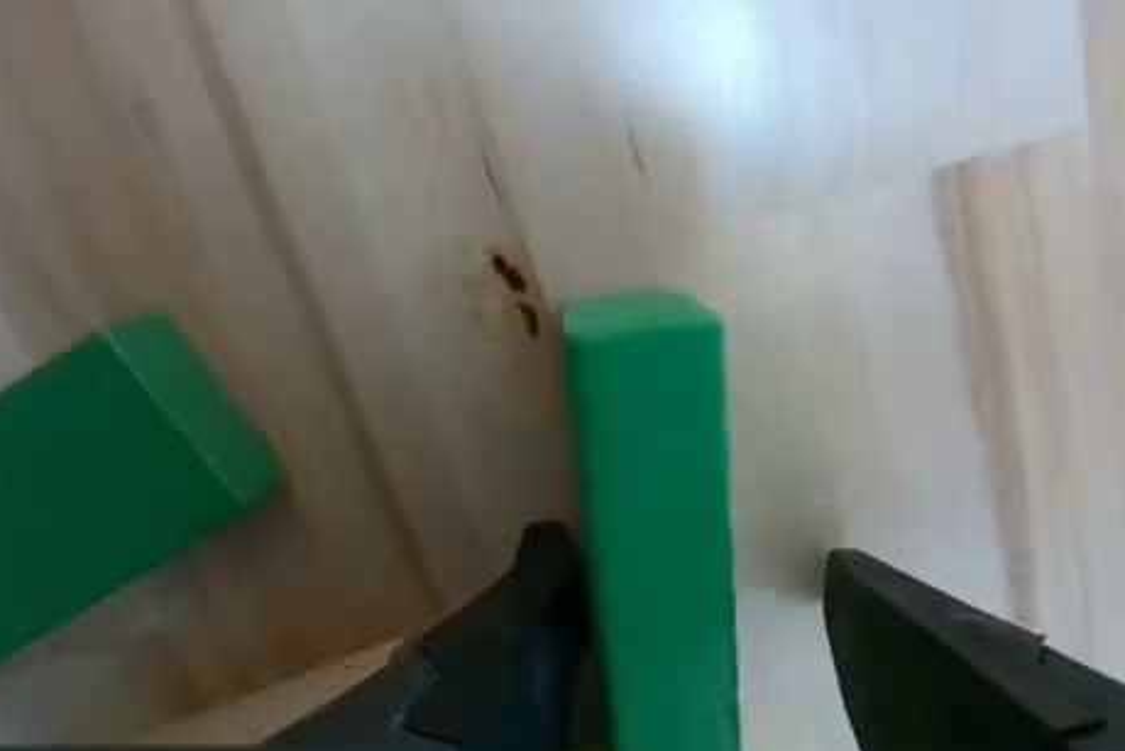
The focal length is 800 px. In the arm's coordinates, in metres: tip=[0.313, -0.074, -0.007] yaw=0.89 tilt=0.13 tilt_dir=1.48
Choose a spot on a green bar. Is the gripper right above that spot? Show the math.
Green bar: at (35, 529)
Spot straight below the gripper: (714, 578)
Error right in the image ≈ -0.077 m
Error up in the image ≈ 0.016 m
Image right, in the arm's axes = (cos(yaw), sin(yaw)) = (cos(0.89), sin(0.89)) = (0.629, 0.777)
Image up, in the arm's axes = (-sin(yaw), cos(yaw)) = (-0.777, 0.629)
Move = error right · image right + error up · image up = -0.077 · (0.629, 0.777) + 0.016 · (-0.777, 0.629) = (-0.061, -0.050) m
Target = tip + move = (0.313, -0.074) + (-0.061, -0.050) = (0.252, -0.124) m
Length of the move = √((-0.061)² + (-0.050)²) = 0.079 m
Lined up (within 0.02 m)? 0.079 ≥ 0.02, so no
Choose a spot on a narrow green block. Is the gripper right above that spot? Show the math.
Narrow green block: at (651, 529)
Spot straight below the gripper: (714, 578)
Error right in the image ≈ -0.012 m
Error up in the image ≈ 0.018 m
Image right, in the arm's axes = (cos(yaw), sin(yaw)) = (cos(0.89), sin(0.89)) = (0.629, 0.777)
Image up, in the arm's axes = (-sin(yaw), cos(yaw)) = (-0.777, 0.629)
Move = error right · image right + error up · image up = -0.012 · (0.629, 0.777) + 0.018 · (-0.777, 0.629) = (-0.022, 0.002) m
Target = tip + move = (0.313, -0.074) + (-0.022, 0.002) = (0.291, -0.072) m
Length of the move = √((-0.022)² + 0.002²) = 0.022 m
Lined up (within 0.02 m)? 0.022 ≥ 0.02, so no
